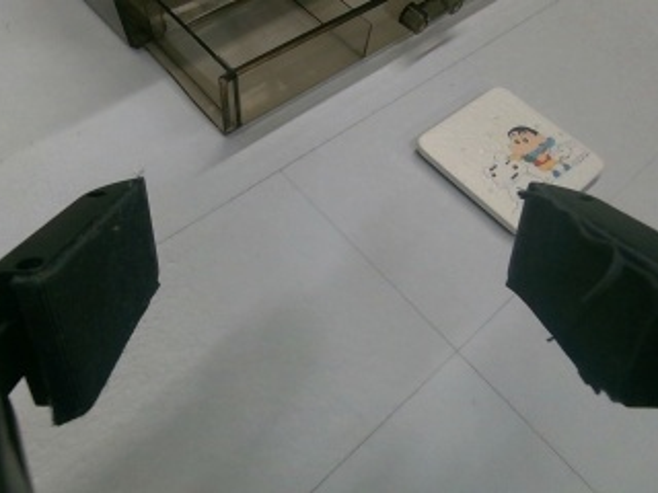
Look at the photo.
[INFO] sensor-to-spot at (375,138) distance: 19 centimetres.
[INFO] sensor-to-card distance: 18 centimetres.
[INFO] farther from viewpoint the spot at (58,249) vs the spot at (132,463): The spot at (132,463).
